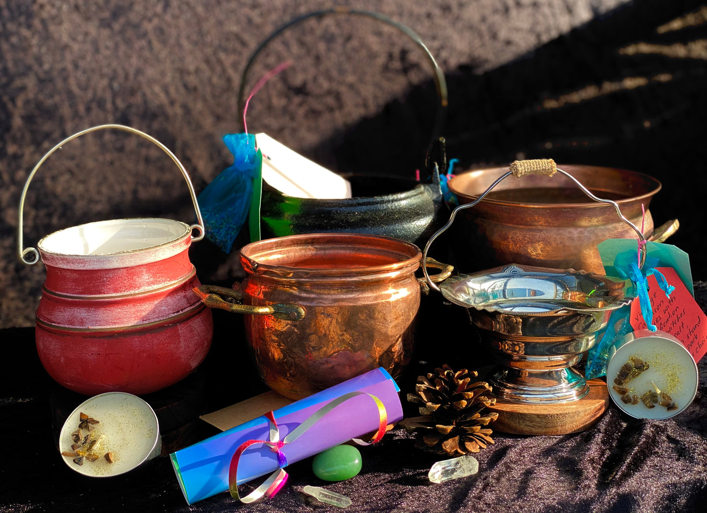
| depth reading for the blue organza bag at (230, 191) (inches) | 25.4 |
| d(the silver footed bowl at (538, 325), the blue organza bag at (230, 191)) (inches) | 9.6 |
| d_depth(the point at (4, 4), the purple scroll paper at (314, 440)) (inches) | 13.1 |
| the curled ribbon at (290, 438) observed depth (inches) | 19.4 |
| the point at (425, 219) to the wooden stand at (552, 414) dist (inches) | 6.3 |
